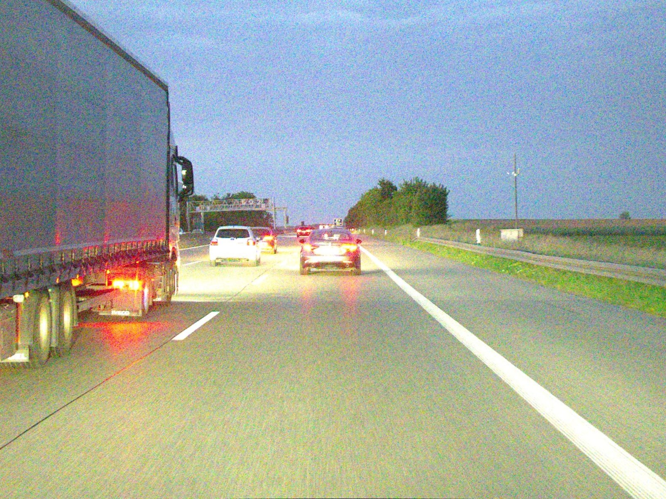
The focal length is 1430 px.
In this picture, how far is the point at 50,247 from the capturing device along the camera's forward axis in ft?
47.5

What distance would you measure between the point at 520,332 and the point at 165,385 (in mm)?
8258

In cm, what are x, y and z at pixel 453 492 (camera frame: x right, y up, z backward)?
(69, -138, -814)

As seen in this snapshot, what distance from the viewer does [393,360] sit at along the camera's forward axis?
640 inches

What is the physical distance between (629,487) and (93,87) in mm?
10127

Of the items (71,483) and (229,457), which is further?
(229,457)

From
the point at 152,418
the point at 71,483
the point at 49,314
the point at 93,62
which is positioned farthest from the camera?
the point at 93,62

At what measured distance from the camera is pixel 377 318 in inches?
920

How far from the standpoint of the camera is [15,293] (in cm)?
1305

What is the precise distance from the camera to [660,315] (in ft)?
80.6

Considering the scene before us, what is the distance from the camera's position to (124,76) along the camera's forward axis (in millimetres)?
19113

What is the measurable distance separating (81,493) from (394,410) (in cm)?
425

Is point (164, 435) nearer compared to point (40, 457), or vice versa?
point (40, 457)

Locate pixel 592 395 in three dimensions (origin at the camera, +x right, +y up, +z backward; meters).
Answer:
(2.33, -1.30, -12.77)

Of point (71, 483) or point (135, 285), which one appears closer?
point (71, 483)

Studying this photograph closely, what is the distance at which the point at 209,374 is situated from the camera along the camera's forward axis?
14427 millimetres

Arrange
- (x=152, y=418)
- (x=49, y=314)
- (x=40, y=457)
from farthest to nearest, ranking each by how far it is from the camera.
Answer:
(x=49, y=314) → (x=152, y=418) → (x=40, y=457)

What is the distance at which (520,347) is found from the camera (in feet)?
58.9

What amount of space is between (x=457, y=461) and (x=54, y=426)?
3.23 m

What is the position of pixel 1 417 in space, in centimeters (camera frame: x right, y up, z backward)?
(-263, -132, -1132)

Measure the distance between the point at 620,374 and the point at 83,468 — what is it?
7387 millimetres

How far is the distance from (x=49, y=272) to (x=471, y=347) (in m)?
5.91

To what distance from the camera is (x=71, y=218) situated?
51.2 ft
